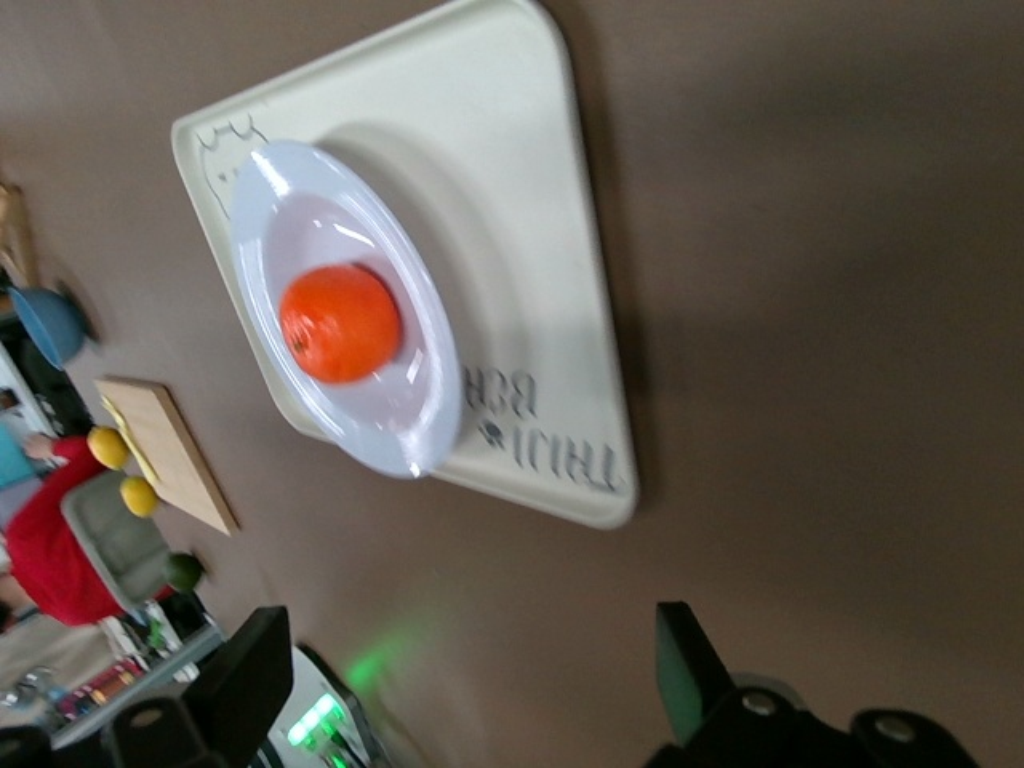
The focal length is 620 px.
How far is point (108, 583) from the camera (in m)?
1.825
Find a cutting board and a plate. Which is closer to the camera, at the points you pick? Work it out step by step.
Cutting board: at (186, 484), depth ≈ 93.9 cm
Plate: at (308, 215), depth ≈ 39.4 cm
Compare the depths: 39.4 < 93.9
Answer: plate
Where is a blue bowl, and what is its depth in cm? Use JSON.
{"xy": [52, 320], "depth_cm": 92.8}
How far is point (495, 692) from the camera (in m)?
0.569
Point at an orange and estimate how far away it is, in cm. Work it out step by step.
Pixel: (340, 312)
Edge pixels: (314, 271), (367, 375)
Size in pixels = sqrt((367 - 314)^2 + (375 - 271)^2) = 117 px
Actual size ≈ 7.0 cm
Distance from the camera = focal length * actual size / size in pixels = 620 * 7.0 / 117 = 37.1 cm
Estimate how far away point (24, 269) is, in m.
1.026
